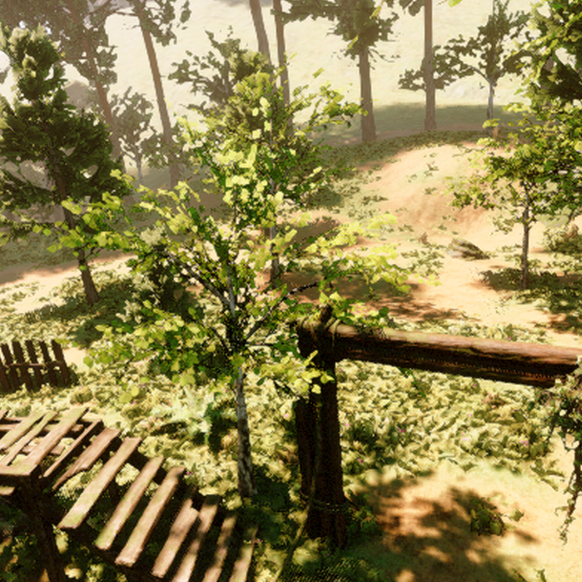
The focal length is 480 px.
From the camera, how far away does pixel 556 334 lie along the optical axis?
13245 mm

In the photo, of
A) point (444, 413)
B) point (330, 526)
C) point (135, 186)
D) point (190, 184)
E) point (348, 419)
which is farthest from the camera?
point (135, 186)

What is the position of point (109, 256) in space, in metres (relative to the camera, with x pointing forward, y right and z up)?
(24.78, -9.79, 1.84)

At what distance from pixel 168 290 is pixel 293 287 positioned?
7.34 metres

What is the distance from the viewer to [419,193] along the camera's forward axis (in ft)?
86.8

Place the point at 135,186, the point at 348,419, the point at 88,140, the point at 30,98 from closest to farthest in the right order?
the point at 348,419, the point at 30,98, the point at 88,140, the point at 135,186

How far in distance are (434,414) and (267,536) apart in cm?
436

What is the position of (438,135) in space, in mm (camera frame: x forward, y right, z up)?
(32536, 9625, 10213)

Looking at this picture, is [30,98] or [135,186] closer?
[30,98]

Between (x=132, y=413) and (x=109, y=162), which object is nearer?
(x=132, y=413)

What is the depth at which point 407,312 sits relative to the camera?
1618 cm

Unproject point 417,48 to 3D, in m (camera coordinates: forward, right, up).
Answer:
(60.04, 15.21, 29.52)

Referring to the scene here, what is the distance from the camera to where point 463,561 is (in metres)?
6.50

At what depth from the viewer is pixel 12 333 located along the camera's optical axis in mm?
15312

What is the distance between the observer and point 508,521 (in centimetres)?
707

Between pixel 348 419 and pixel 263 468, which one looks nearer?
pixel 263 468

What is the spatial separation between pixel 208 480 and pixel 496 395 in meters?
6.17

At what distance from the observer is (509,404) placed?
32.6ft

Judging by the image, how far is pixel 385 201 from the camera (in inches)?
1056

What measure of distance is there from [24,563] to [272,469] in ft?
12.8

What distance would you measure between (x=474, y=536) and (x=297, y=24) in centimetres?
7873

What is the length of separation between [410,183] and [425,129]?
1231 cm

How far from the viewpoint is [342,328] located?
557 centimetres
